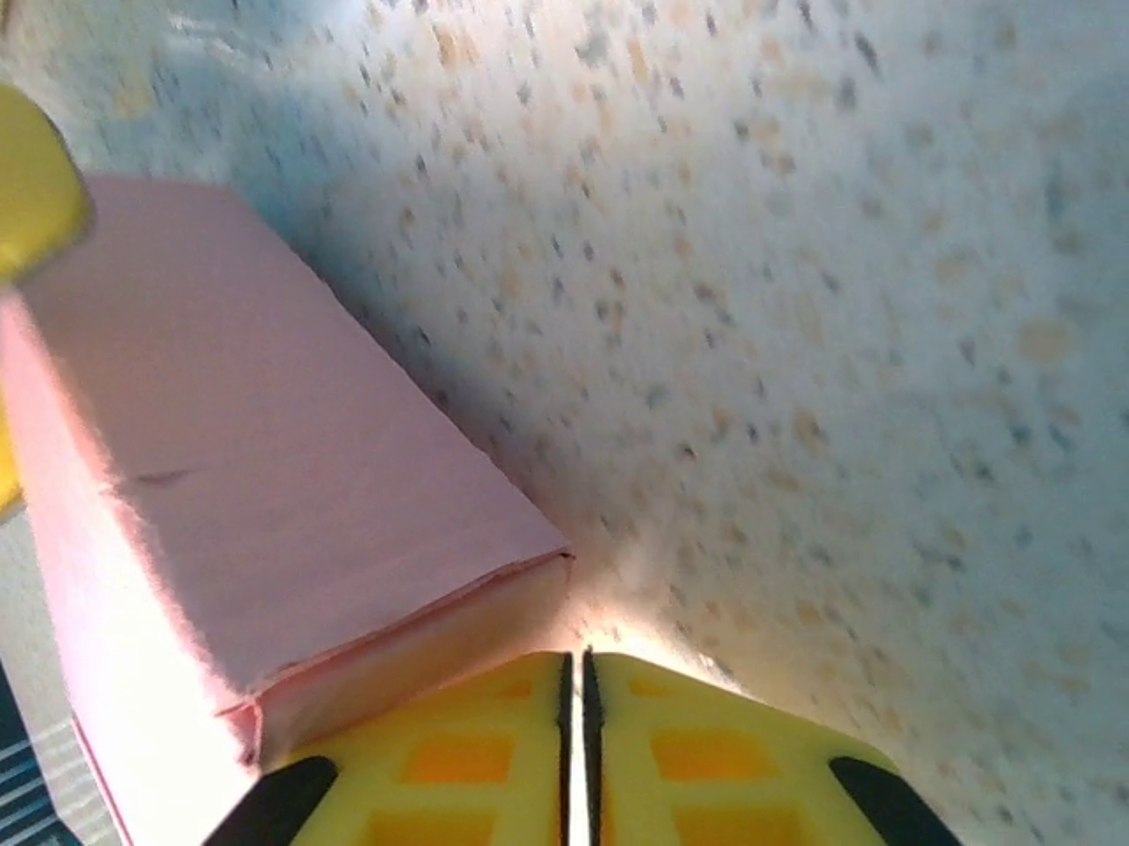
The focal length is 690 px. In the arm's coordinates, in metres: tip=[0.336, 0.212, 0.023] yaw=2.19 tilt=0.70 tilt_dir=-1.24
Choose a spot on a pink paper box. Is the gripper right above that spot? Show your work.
Pink paper box: pixel (279, 547)
Going straight down, the gripper lands at: (635, 640)
Error right in the picture: about -0.017 m
Error up in the picture: about 0.027 m
Picture right, in the arm's axes = (cos(yaw), sin(yaw)) = (cos(2.19), sin(2.19)) = (-0.580, 0.814)
Picture up, in the arm's axes = (-sin(yaw), cos(yaw)) = (-0.814, -0.580)
Move = error right * picture right + error up * picture up = -0.017 * (-0.580, 0.814) + 0.027 * (-0.814, -0.580) = (-0.012, -0.029) m
Goal = tip + move = (0.336, 0.212) + (-0.012, -0.029) = (0.324, 0.183) m
Length of the move = sqrt((-0.012)^2 + (-0.029)^2) = 0.031 m
Lined up (within 0.02 m)? 0.031 >= 0.02, so no
